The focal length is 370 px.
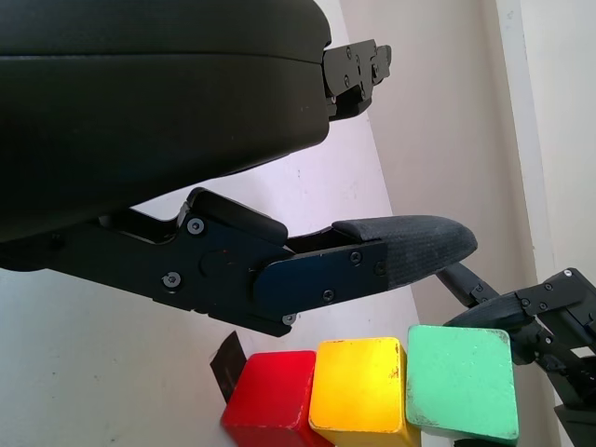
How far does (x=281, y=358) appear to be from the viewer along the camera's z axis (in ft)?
0.66

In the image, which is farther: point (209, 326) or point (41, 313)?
point (209, 326)

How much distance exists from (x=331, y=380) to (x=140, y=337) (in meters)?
0.09

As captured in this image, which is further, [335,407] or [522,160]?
[522,160]

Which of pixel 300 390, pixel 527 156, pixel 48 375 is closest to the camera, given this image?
pixel 48 375

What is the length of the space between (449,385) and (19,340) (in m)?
0.17

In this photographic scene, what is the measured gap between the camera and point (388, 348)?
18.0 cm

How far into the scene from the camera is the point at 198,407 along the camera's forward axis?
17.7 cm

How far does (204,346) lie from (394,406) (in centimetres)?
9.6

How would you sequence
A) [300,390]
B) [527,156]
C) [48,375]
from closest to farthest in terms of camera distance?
[48,375] < [300,390] < [527,156]

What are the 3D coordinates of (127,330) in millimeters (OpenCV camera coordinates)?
(-72, 47, 154)

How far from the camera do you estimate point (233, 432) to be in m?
0.19

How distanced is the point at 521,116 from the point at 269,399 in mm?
349

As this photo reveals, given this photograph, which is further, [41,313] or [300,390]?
[300,390]

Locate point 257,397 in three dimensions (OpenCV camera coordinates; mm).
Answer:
(-21, 92, 189)

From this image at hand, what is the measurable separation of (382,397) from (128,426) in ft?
0.36

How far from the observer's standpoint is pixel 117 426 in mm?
143

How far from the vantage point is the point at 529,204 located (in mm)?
376

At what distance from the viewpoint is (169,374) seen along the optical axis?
0.17 metres

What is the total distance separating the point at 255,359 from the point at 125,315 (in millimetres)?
83

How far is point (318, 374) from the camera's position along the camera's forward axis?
18.6cm

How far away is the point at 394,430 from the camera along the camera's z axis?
15.7 cm

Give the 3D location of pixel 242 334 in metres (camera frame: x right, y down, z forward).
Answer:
(-0.032, 0.067, 0.212)
